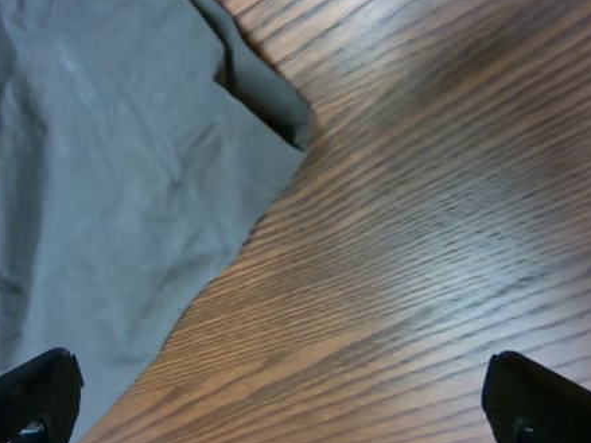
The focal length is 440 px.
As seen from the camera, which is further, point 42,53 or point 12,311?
point 12,311

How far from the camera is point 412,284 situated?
188 mm

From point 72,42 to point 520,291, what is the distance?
0.214m

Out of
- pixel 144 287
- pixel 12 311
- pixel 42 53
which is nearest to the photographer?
pixel 42 53

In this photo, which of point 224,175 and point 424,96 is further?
point 224,175

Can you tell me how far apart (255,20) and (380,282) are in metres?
0.118

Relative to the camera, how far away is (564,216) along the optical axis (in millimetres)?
159

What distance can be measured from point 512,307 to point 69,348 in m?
0.258

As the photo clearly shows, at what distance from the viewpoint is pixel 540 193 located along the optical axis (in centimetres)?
15.8

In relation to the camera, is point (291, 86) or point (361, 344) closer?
point (291, 86)

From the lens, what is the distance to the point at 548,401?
7.6 cm

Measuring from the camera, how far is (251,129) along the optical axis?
0.178 meters

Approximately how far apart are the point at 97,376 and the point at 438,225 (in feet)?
0.771

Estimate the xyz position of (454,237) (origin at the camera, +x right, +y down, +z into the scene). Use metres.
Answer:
(0.062, 0.006, 0.174)

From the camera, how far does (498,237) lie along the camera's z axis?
0.555 feet

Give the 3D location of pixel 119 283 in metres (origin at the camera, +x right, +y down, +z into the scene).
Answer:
(-0.097, 0.034, 0.237)

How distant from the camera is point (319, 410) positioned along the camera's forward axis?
237 millimetres

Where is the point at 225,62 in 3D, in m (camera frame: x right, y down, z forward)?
(-0.027, -0.062, 0.169)

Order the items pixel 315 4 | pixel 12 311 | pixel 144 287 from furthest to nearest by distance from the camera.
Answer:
pixel 12 311, pixel 144 287, pixel 315 4

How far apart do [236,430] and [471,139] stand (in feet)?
0.704

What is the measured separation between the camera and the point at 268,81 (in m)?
0.167

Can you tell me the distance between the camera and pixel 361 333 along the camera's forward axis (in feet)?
0.679

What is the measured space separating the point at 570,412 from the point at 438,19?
0.121 metres
